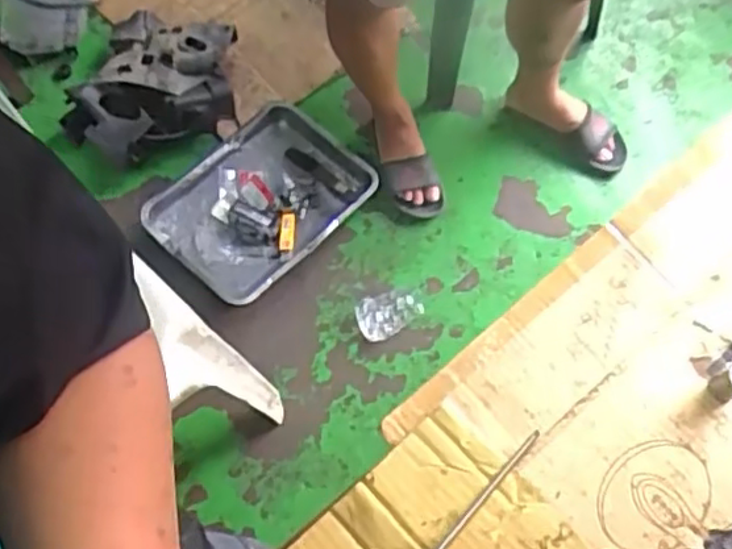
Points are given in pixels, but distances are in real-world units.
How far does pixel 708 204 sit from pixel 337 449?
0.812 meters

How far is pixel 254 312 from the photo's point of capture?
1449mm

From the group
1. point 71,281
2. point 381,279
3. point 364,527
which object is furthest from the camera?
point 381,279

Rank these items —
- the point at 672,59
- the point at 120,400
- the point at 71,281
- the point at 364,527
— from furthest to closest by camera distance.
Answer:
1. the point at 672,59
2. the point at 364,527
3. the point at 120,400
4. the point at 71,281

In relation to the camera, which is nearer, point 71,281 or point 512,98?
point 71,281

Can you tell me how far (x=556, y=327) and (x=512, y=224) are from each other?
34.94 inches

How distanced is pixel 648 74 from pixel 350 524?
4.662 feet

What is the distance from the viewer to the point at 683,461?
0.675m

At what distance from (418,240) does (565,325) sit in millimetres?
865

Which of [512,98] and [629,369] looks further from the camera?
[512,98]

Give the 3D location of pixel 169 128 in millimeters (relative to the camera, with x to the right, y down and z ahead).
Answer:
(-404, -300, 1586)

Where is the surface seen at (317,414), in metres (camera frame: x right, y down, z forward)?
(-0.087, 0.252, 1.406)

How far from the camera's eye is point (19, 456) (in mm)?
309

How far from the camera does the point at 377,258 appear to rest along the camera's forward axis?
155.2 centimetres

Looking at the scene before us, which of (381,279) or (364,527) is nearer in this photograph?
(364,527)

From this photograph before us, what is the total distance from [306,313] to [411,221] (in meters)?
0.293

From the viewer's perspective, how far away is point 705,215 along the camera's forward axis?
768mm

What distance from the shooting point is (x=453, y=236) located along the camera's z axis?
1.565 meters

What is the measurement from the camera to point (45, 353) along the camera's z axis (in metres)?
0.289

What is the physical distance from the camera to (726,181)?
0.781 meters

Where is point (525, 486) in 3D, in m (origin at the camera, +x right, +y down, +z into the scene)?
(0.134, 0.177, 0.657)

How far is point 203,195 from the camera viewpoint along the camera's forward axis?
5.076 feet

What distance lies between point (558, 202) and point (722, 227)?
2.739 feet
